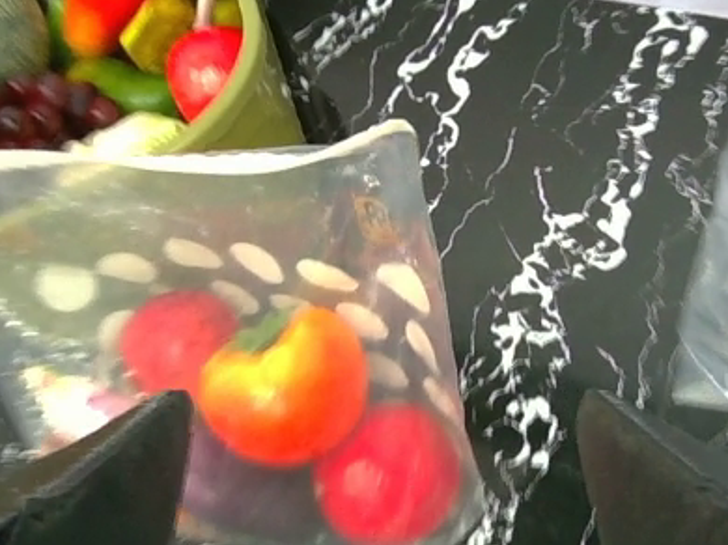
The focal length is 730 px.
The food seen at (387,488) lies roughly 221 mm from the fingertips.
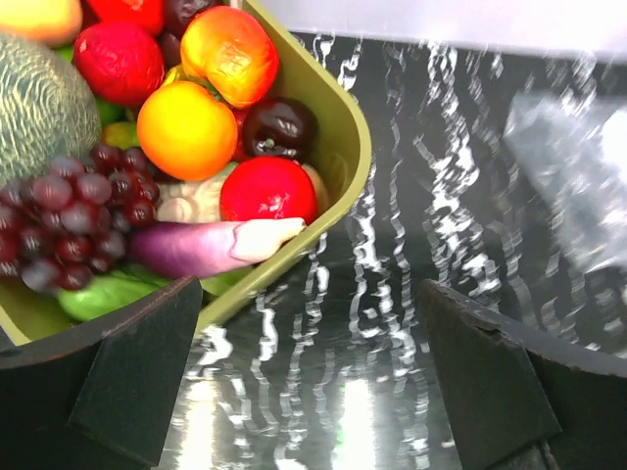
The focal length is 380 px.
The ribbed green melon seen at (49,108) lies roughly 232 mm from the fingertips.
